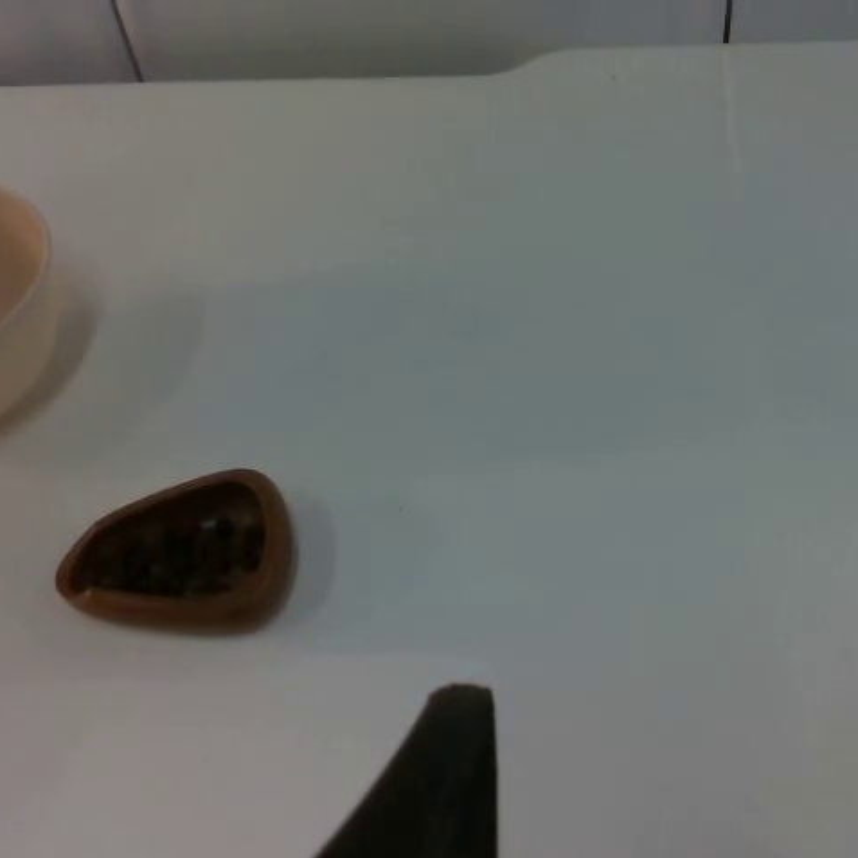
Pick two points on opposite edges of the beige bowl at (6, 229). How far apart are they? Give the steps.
Real size: about 10.8 cm
Edges: (12, 195), (12, 405)
Size in pixels = 405 - 195 = 210 px
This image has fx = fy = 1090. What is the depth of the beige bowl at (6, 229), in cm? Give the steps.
Distance = focal length * real size / size in pixels = 1090 * 10.8 / 210 = 56.1 cm
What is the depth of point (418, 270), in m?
0.594
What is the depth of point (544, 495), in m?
0.489
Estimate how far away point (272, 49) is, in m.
0.738
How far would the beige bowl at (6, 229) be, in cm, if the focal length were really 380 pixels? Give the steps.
Distance = focal length * real size / size in pixels = 380 * 10.8 / 210 = 19.5 cm
